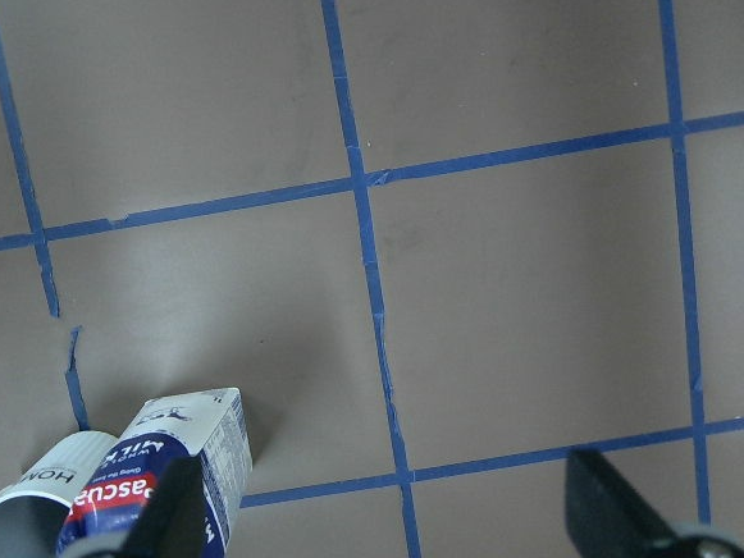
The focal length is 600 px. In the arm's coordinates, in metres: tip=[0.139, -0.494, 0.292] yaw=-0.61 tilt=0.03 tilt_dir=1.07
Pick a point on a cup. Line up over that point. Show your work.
Cup: pixel (19, 525)
Spot straight below the gripper: (355, 293)
Error right in the picture ≈ -0.244 m
Error up in the picture ≈ -0.156 m
Picture right, in the arm's axes = (cos(yaw), sin(yaw)) = (cos(-0.61), sin(-0.61)) = (0.820, -0.573)
Picture up, in the arm's axes = (-sin(yaw), cos(yaw)) = (0.573, 0.820)
Move = error right * picture right + error up * picture up = -0.244 * (0.820, -0.573) + (-0.156) * (0.573, 0.820) = (-0.289, 0.012) m
New position = tip + move = (0.139, -0.494) + (-0.289, 0.012) = (-0.150, -0.482) m
Length of the move = sqrt((-0.289)^2 + 0.012^2) = 0.289 m
Lined up already (within 0.02 m)? 0.289 >= 0.02, so no
